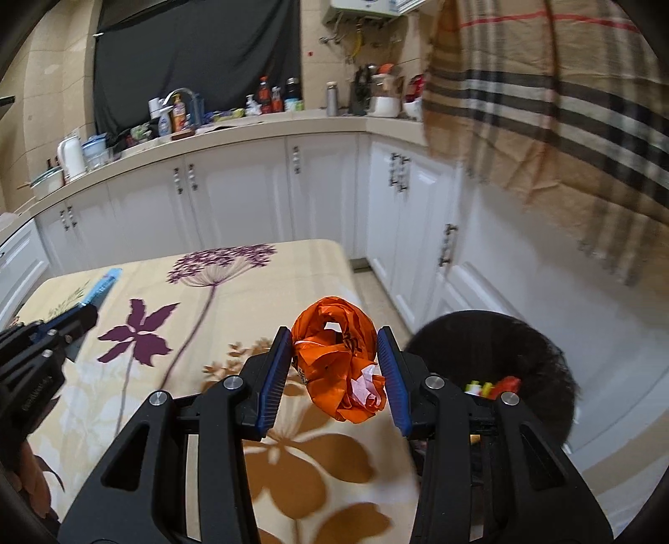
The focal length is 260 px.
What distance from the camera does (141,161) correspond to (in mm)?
783

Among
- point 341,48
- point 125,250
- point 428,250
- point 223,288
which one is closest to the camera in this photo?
point 223,288

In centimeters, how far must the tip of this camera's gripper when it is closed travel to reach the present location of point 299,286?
18.7

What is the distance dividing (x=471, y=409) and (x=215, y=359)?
0.227m

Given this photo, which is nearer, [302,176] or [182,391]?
[182,391]

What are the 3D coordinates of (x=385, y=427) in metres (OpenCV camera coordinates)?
(0.037, 0.119, 0.166)

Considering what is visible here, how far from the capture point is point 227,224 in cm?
107.7

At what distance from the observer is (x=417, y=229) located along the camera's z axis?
2.529 feet

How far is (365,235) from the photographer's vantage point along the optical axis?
1285 mm

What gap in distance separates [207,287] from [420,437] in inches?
12.59

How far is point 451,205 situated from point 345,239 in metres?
0.738

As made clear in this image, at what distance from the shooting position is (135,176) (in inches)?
32.26

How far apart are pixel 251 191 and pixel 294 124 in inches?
13.23

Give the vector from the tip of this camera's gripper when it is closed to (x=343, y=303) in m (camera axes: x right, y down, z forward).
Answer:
(0.002, -0.021, -0.014)

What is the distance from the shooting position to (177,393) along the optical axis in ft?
0.603

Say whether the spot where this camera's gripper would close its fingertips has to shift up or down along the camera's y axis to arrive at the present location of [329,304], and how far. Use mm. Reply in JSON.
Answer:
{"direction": "up", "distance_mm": 21}

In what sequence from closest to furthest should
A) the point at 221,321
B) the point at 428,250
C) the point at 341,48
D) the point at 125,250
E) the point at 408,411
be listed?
the point at 408,411, the point at 221,321, the point at 428,250, the point at 125,250, the point at 341,48

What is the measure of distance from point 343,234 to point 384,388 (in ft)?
3.873

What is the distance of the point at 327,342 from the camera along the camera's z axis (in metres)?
0.108

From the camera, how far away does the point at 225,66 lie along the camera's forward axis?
1.098m

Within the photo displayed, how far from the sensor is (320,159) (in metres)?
1.014

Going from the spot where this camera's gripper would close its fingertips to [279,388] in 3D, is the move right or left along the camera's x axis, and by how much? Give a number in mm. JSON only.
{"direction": "left", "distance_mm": 22}

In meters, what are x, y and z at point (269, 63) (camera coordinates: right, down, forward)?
(-0.405, -1.253, 1.154)

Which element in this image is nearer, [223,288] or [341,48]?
[223,288]

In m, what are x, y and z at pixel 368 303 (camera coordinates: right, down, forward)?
(0.153, 0.157, 1.192)

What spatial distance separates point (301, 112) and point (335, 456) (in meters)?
1.623
